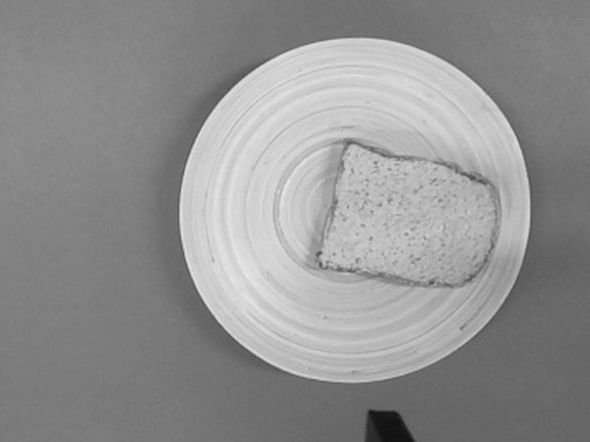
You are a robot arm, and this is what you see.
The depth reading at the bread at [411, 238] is 0.580m.
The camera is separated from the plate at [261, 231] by 0.588m.
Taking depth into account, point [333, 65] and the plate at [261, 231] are 0.159m apart.
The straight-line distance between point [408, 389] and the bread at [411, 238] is 0.157m.
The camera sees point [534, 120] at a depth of 0.612m.
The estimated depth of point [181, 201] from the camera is 0.557m.
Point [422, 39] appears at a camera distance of 0.595m.
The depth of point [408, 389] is 0.637m.
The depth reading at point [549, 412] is 0.646m.
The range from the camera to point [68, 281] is 0.592m.
